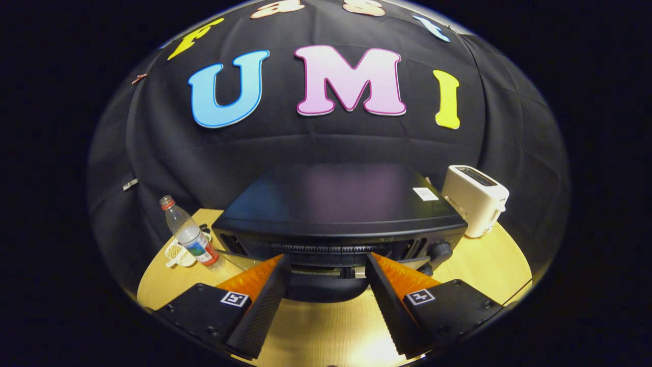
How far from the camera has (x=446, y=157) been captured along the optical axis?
1.778ft

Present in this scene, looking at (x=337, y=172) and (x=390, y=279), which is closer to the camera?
(x=390, y=279)

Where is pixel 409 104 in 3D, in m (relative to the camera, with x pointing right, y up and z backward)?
(0.271, 0.323, -0.447)

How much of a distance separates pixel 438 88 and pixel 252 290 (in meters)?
0.774

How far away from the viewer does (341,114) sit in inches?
17.95

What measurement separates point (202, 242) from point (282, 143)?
392mm

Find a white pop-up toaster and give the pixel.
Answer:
(477, 199)

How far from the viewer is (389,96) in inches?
17.03

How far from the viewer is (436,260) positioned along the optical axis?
157 millimetres

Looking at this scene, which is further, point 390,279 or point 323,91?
point 323,91

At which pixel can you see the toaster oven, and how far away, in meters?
(338,213), 0.189 meters

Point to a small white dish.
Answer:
(179,254)

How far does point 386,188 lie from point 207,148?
59.6 centimetres

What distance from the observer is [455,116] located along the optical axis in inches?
18.30

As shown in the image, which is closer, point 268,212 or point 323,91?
point 268,212

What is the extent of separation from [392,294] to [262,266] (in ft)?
0.328

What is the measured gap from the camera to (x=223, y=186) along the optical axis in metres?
0.525

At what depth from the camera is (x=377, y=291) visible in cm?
9.5

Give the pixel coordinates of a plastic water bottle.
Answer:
(191, 236)

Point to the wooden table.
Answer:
(326, 326)

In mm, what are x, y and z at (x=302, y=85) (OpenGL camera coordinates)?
(-87, 353, -404)

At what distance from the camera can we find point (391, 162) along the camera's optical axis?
53.6cm
